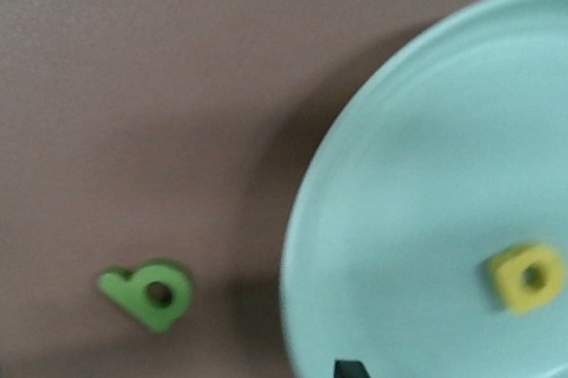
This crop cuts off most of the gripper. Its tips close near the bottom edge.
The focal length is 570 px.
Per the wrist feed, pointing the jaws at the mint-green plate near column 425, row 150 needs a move up.
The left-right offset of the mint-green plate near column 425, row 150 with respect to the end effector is 92 mm right.
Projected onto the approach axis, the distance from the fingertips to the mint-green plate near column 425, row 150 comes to 53 mm.
